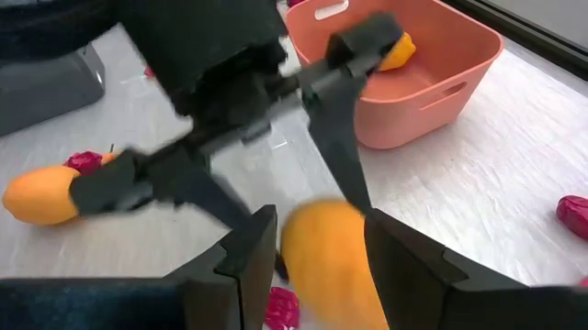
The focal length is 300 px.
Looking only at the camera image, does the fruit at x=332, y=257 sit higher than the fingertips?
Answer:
no
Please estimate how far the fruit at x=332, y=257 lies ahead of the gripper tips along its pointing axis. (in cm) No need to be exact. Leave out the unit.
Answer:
2
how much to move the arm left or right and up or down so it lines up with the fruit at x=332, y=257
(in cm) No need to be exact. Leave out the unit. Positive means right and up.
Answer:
+1, -3
